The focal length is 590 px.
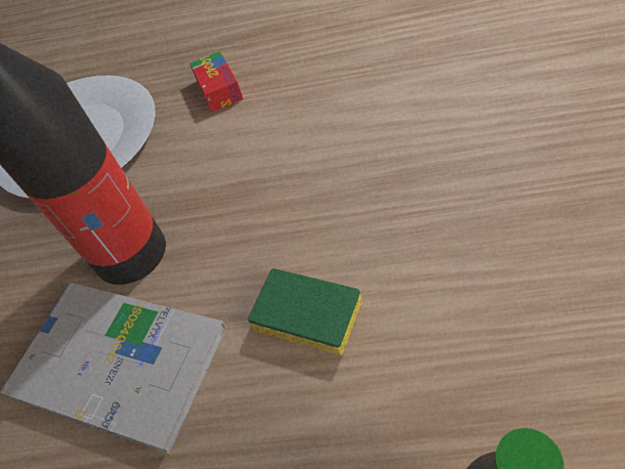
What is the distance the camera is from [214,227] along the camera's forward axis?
2.261 ft

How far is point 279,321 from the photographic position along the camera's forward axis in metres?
0.573

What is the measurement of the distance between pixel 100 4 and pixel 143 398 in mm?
760

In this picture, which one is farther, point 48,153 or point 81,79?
point 81,79

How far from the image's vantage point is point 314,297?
1.910 ft

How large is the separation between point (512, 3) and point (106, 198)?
0.627m

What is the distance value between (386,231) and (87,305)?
1.098ft

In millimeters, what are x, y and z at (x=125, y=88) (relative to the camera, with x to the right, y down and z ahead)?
(-272, -213, 855)

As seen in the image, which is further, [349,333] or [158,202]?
[158,202]

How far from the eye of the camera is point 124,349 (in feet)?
1.954

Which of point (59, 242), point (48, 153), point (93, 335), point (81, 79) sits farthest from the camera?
point (81, 79)

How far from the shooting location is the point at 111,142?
31.62 inches

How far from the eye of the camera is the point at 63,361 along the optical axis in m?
0.600

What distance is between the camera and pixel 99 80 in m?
0.875

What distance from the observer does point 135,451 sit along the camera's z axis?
0.547 meters

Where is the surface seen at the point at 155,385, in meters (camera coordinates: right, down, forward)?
(-0.151, 0.146, 0.566)

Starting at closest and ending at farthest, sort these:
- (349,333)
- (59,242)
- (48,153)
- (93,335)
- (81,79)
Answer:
(48,153), (349,333), (93,335), (59,242), (81,79)

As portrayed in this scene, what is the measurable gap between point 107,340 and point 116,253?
3.56 inches

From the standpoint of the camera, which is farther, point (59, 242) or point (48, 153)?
point (59, 242)

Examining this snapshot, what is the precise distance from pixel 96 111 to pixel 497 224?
22.87 inches

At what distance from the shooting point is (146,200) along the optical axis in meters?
0.733

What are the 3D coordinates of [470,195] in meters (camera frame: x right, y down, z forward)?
(0.175, -0.043, 0.652)

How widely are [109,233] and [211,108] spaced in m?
0.279
